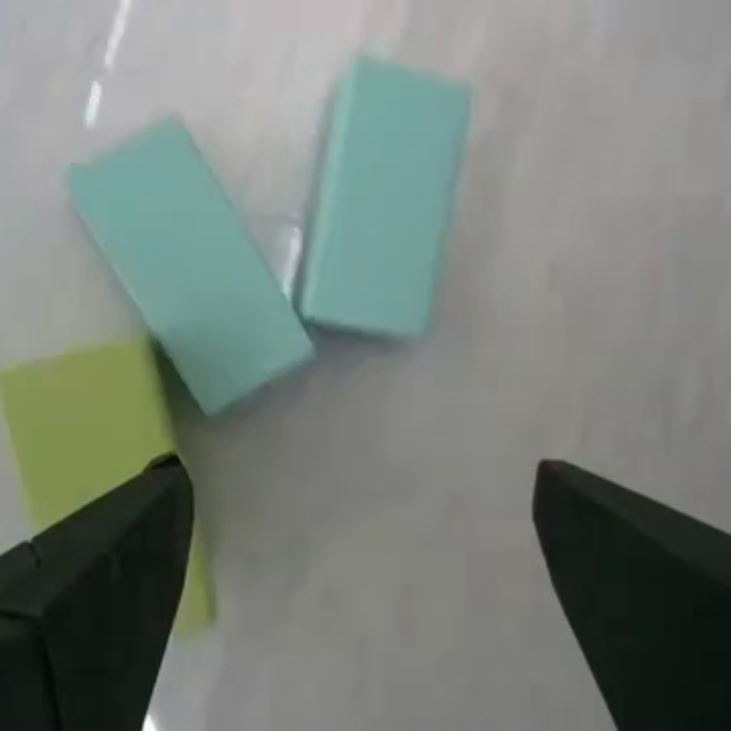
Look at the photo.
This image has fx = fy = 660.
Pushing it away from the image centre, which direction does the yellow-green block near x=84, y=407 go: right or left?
Left.
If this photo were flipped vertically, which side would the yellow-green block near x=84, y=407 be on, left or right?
Left.
